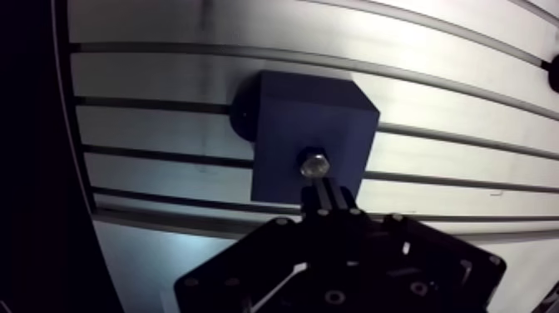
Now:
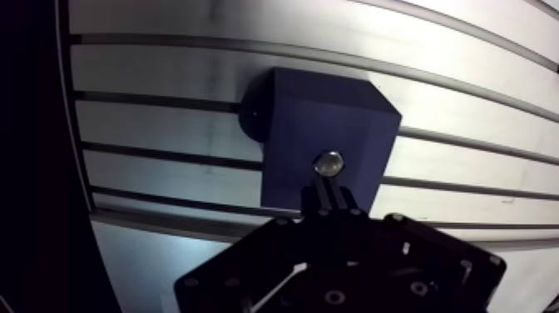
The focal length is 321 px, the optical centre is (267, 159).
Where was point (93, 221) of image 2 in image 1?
[95, 221]
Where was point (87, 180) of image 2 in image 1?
[88, 181]
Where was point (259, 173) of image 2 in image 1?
[250, 171]
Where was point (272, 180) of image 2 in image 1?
[262, 177]
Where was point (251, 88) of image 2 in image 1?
[241, 91]
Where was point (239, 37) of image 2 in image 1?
[229, 43]
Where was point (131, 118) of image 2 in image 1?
[129, 121]
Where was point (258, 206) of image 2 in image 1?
[249, 201]
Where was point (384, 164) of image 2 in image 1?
[365, 159]
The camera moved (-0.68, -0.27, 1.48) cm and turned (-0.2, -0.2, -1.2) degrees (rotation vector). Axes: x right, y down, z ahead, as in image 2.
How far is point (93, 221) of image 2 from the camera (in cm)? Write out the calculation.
In image 1: (95, 221)
Lens distortion: too large to triangulate
Depth by eye ≈ 29.4 cm
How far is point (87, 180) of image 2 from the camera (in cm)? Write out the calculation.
In image 1: (88, 181)
Lens distortion: too large to triangulate
Depth by eye ≈ 28.6 cm
